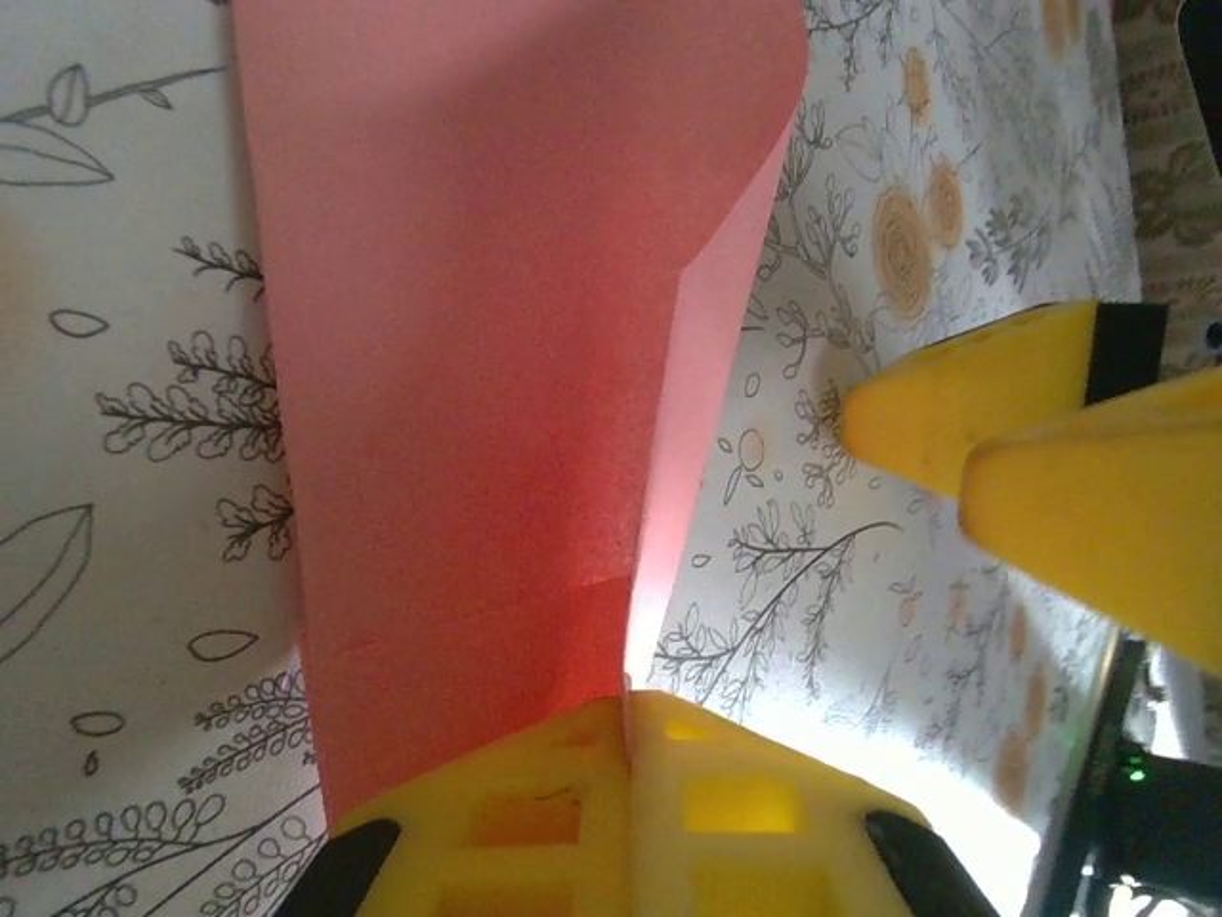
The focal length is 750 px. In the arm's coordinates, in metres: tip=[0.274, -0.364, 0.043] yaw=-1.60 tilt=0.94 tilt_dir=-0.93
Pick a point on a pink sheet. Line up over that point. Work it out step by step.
Pink sheet: pixel (516, 191)
Spot straight below the gripper: (545, 709)
Offset right in the picture ≈ -0.004 m
Offset up in the picture ≈ 0.075 m
Picture right, in the arm's axes = (cos(yaw), sin(yaw)) = (cos(-1.60), sin(-1.60)) = (-0.029, -1.000)
Picture up, in the arm's axes = (-sin(yaw), cos(yaw)) = (1.000, -0.029)
Move = offset right * picture right + offset up * picture up = -0.004 * (-0.029, -1.000) + 0.075 * (1.000, -0.029) = (0.075, 0.002) m
Target = tip + move = (0.274, -0.364) + (0.075, 0.002) = (0.349, -0.362) m
Length of the move = sqrt(0.075^2 + 0.002^2) = 0.075 m
Lined up before moving (within 0.02 m)? 0.075 >= 0.02, so no
